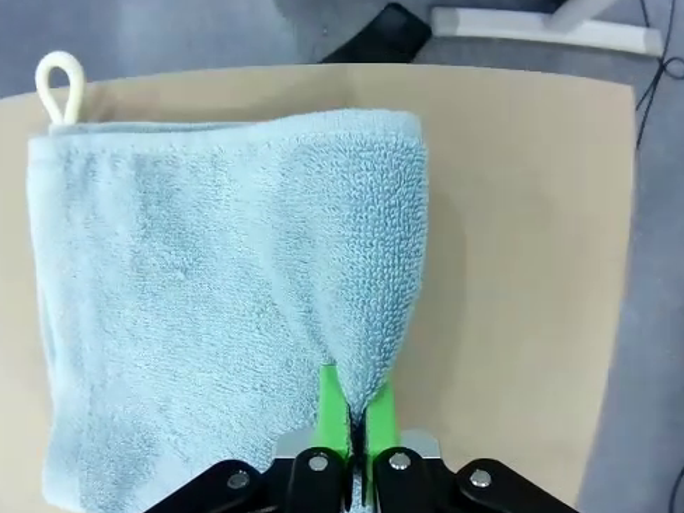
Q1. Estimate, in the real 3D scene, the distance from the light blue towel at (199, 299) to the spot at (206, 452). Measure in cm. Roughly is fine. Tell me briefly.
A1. Around 6 cm.

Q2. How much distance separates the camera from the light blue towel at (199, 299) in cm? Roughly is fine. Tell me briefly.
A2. Roughly 17 cm from the viewpoint.

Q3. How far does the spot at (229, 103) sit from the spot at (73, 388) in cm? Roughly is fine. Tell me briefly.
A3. 13 cm

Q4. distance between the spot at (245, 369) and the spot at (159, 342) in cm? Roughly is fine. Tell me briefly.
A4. Best guess: 4 cm.

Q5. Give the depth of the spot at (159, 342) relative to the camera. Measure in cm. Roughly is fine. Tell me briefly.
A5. Somewhere near 18 cm.

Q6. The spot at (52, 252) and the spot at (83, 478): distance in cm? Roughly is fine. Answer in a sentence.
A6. I get 10 cm.

